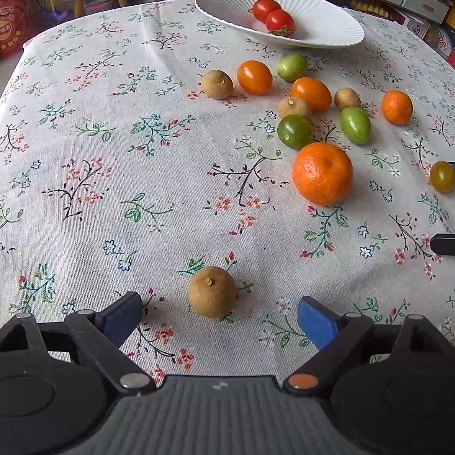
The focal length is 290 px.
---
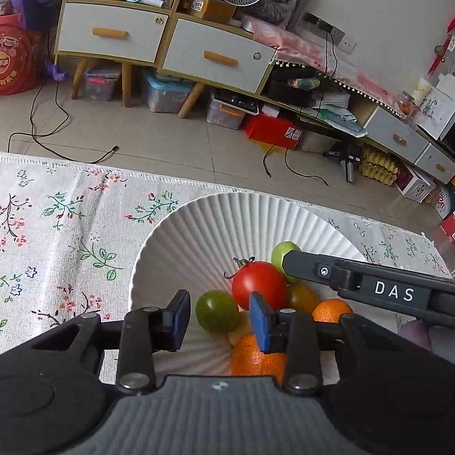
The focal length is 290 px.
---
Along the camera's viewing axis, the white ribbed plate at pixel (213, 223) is twenty-two centimetres out.
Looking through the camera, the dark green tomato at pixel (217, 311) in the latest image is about sixteen centimetres away.
